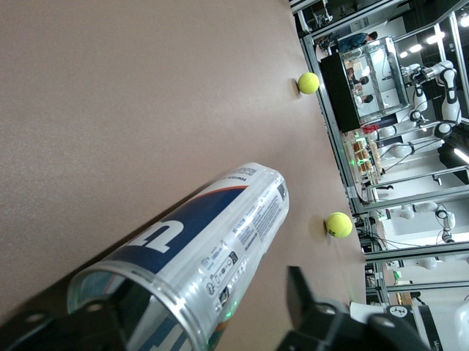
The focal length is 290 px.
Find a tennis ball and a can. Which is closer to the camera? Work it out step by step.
Tennis ball: at (339, 226), depth ~ 72.3 cm
Can: at (178, 281), depth ~ 12.9 cm
Compare the depths: 12.9 < 72.3
Closer to the camera: can
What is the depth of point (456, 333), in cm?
56.0
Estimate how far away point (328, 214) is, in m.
0.838
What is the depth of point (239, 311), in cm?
28.2
